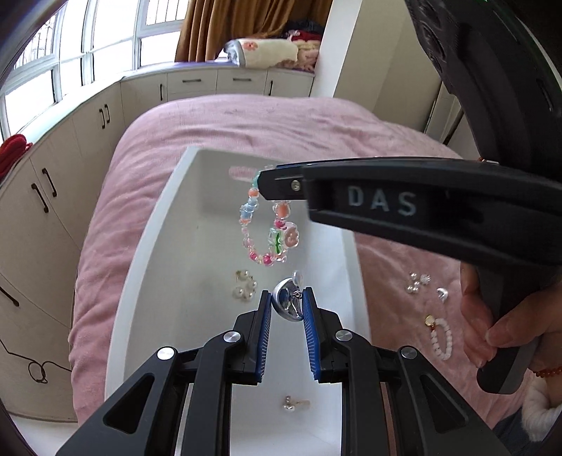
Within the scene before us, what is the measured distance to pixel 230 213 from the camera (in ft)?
0.979

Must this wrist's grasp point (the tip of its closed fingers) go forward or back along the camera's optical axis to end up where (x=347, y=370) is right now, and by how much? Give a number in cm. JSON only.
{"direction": "back", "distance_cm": 6.9}

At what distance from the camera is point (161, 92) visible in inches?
40.84

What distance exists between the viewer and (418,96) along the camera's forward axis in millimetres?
1347

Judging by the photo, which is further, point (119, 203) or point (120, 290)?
point (119, 203)

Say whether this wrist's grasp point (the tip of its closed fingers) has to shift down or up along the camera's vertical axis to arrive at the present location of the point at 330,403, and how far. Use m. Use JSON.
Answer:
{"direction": "down", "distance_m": 0.111}

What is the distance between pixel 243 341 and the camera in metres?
0.073

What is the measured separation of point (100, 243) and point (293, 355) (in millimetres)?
301

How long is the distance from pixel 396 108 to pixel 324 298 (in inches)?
77.92

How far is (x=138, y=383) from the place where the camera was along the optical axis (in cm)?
4.6

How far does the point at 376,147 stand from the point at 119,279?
62.7 cm

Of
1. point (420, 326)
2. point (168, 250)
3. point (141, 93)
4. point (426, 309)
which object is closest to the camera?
point (168, 250)

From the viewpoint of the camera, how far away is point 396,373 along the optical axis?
58 millimetres

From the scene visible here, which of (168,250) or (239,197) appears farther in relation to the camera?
(239,197)

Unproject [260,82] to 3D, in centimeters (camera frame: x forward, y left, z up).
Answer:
(123.3, 16.5, 115.2)

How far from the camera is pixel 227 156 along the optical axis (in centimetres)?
23.3

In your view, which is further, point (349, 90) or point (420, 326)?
point (349, 90)

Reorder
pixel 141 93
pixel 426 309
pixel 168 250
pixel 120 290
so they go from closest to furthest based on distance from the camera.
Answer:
pixel 168 250 < pixel 120 290 < pixel 426 309 < pixel 141 93

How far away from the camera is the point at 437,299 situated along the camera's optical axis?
29.3 centimetres

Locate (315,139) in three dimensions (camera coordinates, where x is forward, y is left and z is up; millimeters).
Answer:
(499, -82, 261)

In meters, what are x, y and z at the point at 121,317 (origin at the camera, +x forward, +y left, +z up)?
(0.106, 0.107, -0.050)

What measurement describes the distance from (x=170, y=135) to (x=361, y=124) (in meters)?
0.538

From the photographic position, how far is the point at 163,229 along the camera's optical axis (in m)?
0.158

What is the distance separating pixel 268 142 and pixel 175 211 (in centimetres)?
31.9

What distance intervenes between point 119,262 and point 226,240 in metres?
0.153

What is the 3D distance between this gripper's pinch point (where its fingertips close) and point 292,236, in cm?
4.8

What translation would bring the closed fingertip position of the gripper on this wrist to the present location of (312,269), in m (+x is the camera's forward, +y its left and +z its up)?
(0.123, -0.034, 0.002)
